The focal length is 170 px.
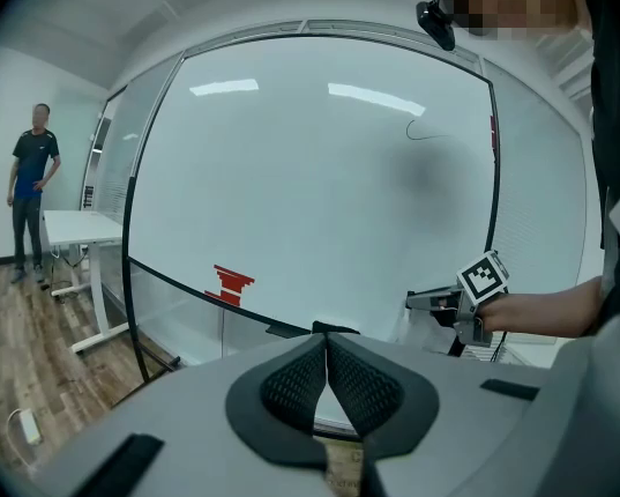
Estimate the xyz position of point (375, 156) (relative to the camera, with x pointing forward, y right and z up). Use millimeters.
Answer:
(363, 151, 215)

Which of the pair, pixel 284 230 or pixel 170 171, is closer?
pixel 284 230

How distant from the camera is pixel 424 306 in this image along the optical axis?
0.29 m

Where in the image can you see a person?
[31, 188]

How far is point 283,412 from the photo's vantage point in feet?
0.21

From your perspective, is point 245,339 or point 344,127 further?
point 245,339

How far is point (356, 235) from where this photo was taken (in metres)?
0.39

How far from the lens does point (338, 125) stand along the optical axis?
37.0cm

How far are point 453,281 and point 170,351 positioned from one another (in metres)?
1.62

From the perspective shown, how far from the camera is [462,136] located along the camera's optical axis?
316mm

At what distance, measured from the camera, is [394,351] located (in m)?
0.08

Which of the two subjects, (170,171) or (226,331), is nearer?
(170,171)

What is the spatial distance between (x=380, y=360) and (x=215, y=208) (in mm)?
495

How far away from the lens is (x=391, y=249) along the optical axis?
1.226 feet

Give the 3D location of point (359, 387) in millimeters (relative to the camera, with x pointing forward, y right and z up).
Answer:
(70, 24, -69)

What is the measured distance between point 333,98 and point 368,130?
12.8cm

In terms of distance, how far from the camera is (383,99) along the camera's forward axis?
0.34 m

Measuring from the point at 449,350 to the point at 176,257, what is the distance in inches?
33.59
